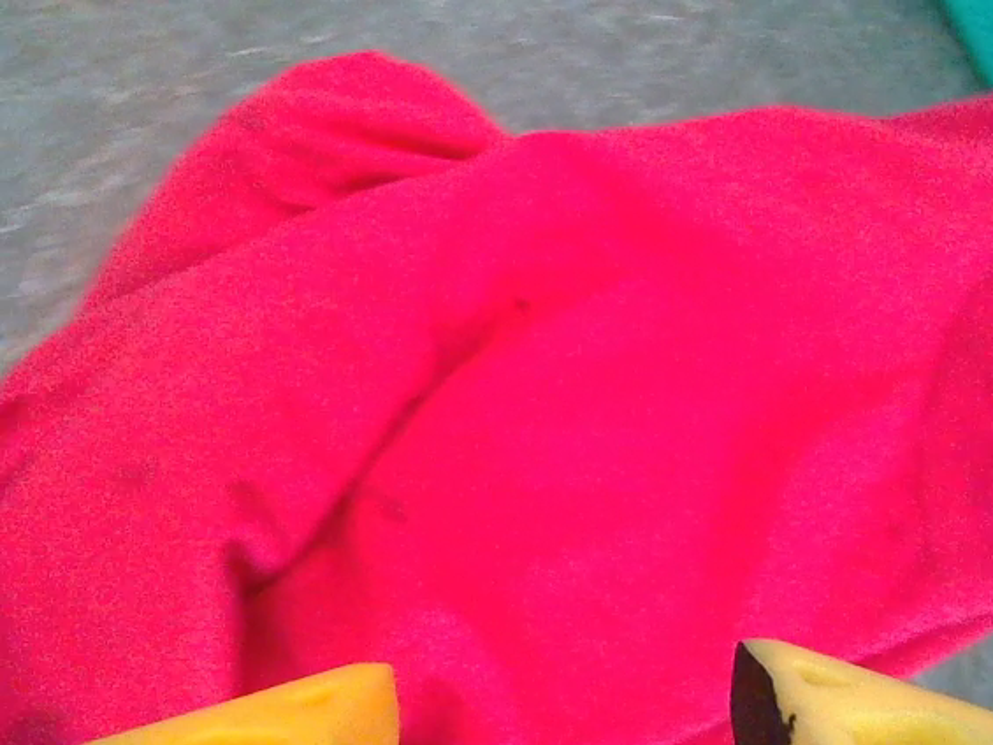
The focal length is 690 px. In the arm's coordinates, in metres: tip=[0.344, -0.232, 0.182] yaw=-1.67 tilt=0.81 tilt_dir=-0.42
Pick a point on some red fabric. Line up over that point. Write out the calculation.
Red fabric: at (529, 420)
Spot straight below the gripper: (441, 658)
Offset right in the image ≈ 0.026 m
Offset up in the image ≈ 0.075 m
Image right, in the arm's axes = (cos(yaw), sin(yaw)) = (cos(-1.67), sin(-1.67)) = (-0.099, -0.995)
Image up, in the arm's axes = (-sin(yaw), cos(yaw)) = (0.995, -0.099)
Move = offset right * image right + offset up * image up = 0.026 * (-0.099, -0.995) + 0.075 * (0.995, -0.099) = (0.072, -0.033) m
Target = tip + move = (0.344, -0.232) + (0.072, -0.033) = (0.416, -0.265) m
Distance to move = sqrt(0.072^2 + (-0.033)^2) = 0.079 m
Lined up to begin with (within 0.02 m)? 0.079 >= 0.02, so no
